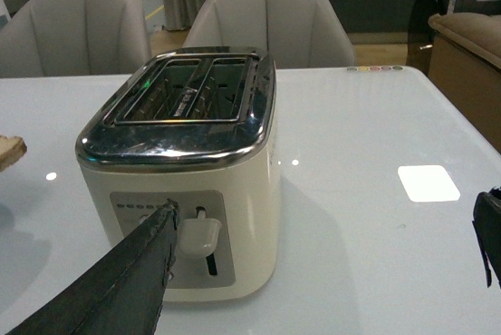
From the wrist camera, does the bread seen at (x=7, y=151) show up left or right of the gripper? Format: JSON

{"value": "left"}

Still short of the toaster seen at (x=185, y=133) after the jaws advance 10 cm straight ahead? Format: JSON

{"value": true}

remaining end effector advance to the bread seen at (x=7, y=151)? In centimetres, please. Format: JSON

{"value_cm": 25.4}

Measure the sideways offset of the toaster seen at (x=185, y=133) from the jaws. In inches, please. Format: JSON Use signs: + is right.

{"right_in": -3.2}

